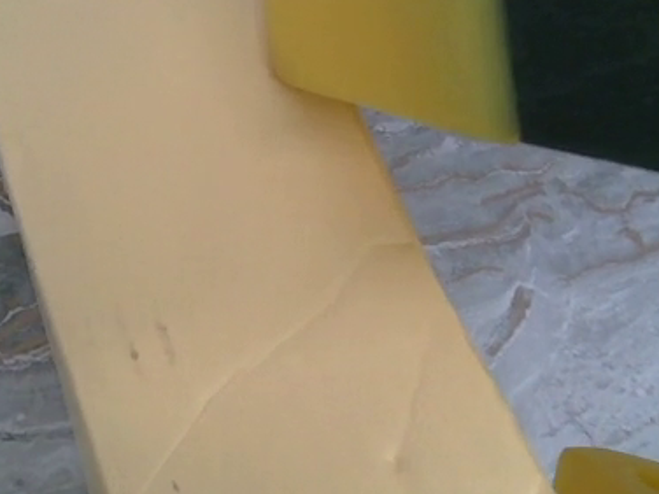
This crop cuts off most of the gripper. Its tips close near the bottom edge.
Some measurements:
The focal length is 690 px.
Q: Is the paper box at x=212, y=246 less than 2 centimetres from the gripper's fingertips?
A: no
